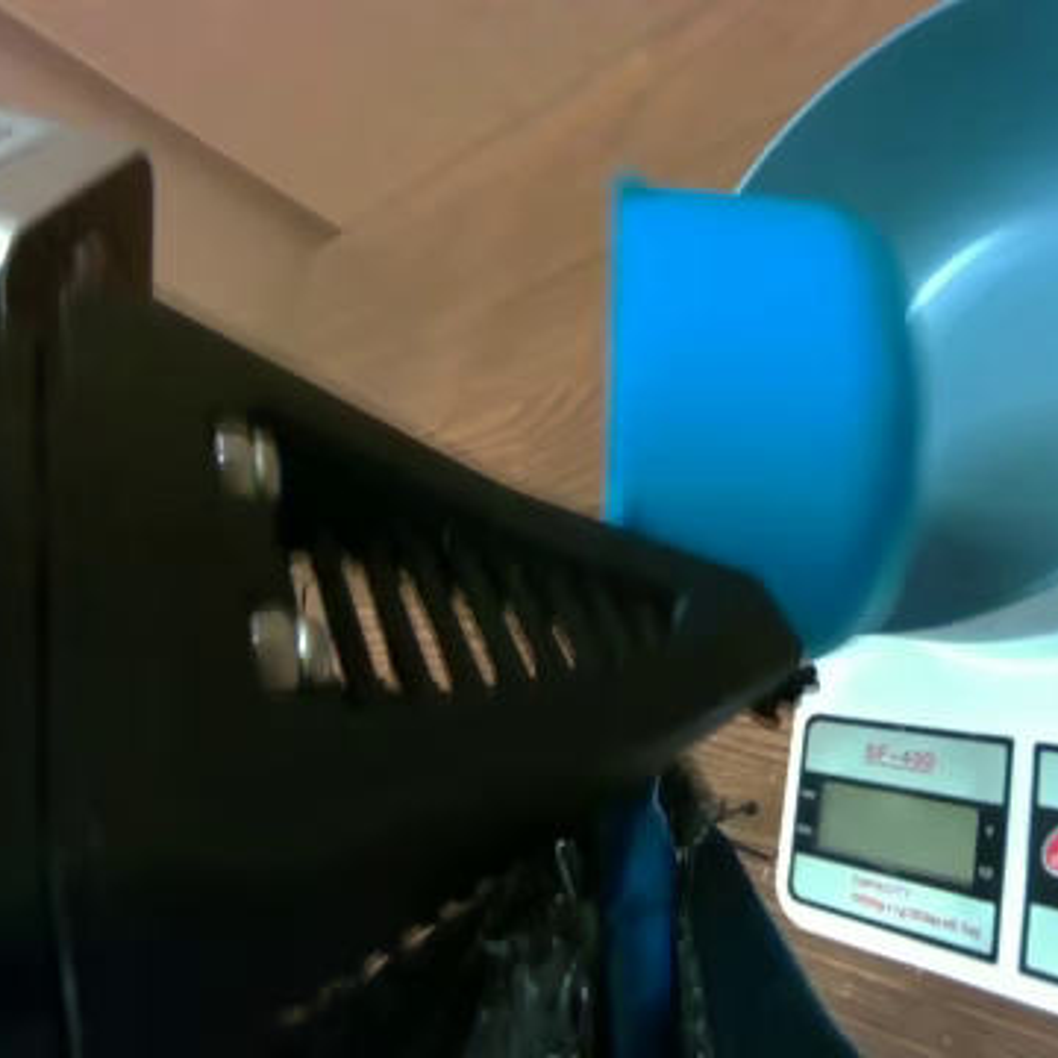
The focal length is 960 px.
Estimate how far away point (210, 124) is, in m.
0.784
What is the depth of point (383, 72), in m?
0.681
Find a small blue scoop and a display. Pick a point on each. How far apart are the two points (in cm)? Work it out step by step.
Small blue scoop: pixel (765, 377), depth ~ 12.2 cm
Display: pixel (889, 827), depth ~ 26.7 cm
Offset across the image ~ 11.5 cm
Depth offset = 26.7 - 12.2 = 14.5 cm
Straight-line distance = sqrt(offset across the image**2 + depth offset**2) = sqrt(11.5**2 + 14.5**2) = 18.5 cm
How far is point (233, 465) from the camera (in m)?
0.080
